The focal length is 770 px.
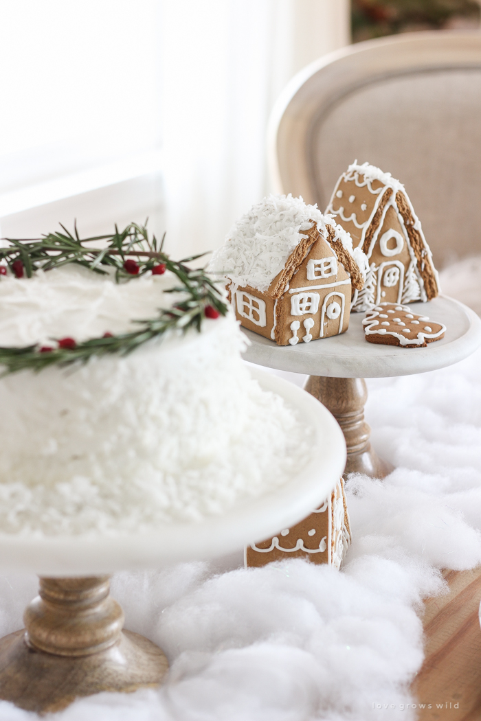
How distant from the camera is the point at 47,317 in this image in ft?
1.82

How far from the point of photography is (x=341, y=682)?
2.02 feet

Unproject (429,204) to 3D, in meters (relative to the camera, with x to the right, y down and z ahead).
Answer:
(0.48, -0.40, 1.95)

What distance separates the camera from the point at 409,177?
192 cm

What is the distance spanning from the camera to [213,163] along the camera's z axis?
209cm

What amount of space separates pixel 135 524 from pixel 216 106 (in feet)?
5.75

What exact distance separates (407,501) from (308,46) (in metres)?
1.83

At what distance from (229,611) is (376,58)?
5.00ft

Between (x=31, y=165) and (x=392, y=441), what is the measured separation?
3.60 ft

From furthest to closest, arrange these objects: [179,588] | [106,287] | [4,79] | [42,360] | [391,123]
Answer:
[391,123], [4,79], [179,588], [106,287], [42,360]

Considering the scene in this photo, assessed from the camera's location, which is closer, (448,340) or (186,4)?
(448,340)

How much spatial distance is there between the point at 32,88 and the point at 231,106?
0.64 metres

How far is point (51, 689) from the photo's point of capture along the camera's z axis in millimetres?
625

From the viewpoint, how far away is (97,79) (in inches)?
72.9

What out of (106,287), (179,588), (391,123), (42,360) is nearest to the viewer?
(42,360)

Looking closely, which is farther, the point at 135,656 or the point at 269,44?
the point at 269,44

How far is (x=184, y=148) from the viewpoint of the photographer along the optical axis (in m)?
1.98

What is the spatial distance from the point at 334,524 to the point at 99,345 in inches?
14.6

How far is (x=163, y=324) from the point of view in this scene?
524 mm

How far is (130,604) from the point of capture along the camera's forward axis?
29.2 inches

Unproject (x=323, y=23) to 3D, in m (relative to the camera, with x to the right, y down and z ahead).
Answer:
(0.26, -1.03, 2.34)

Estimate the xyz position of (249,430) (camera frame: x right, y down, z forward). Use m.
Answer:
(0.01, 0.05, 0.59)

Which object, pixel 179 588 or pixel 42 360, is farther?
pixel 179 588
